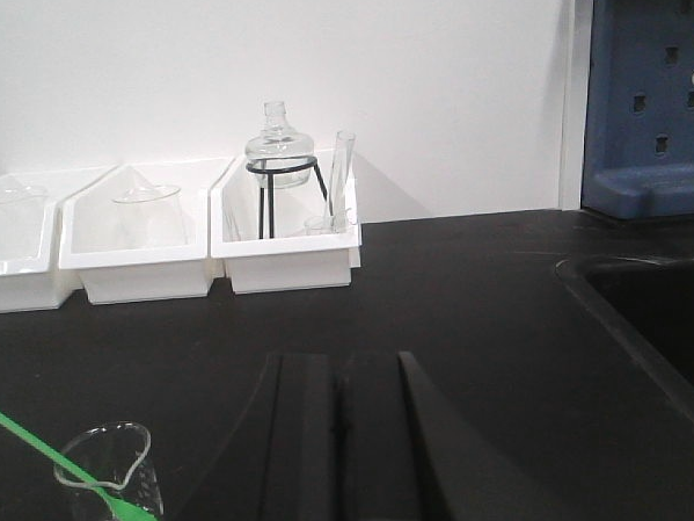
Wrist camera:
### Could you tell me how far apart the spot at pixel (638,193) and the spot at pixel (435,196) really are in centimeters? Just the number.
24.7

### I need to know which is nearer the camera, the spot at pixel (219,380) or the green spoon.
green spoon

